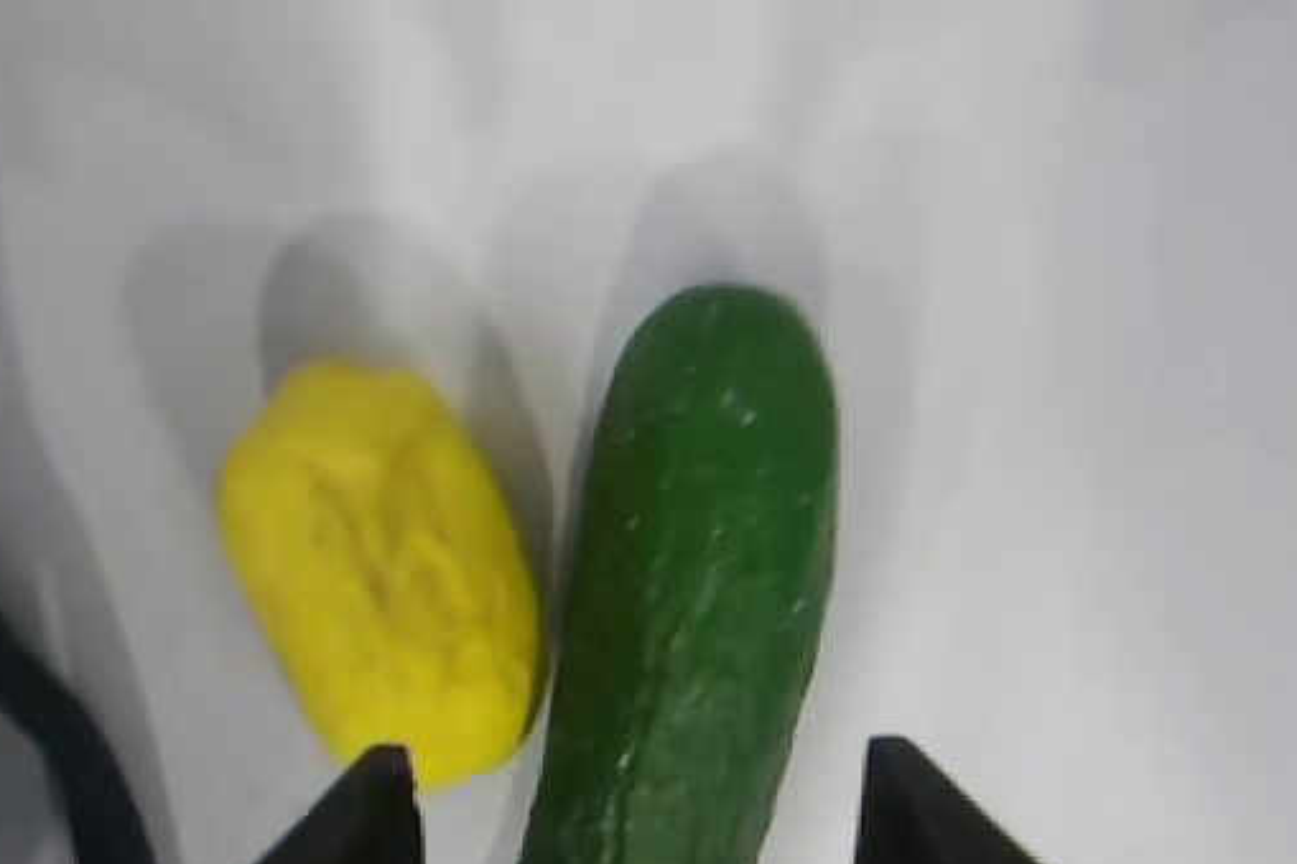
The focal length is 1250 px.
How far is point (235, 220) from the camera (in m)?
0.216
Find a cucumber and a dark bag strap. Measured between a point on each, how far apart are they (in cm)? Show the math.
Cucumber: at (663, 763), depth ~ 18.2 cm
Dark bag strap: at (64, 742), depth ~ 24.0 cm
Offset across the image ~ 11.3 cm
Depth offset = 24.0 - 18.2 = 5.8 cm
Straight-line distance = sqrt(offset across the image**2 + depth offset**2) = sqrt(11.3**2 + 5.8**2) = 12.7 cm
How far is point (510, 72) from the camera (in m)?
0.205
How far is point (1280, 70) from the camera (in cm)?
19.2
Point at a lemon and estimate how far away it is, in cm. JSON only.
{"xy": [383, 577], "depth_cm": 18.5}
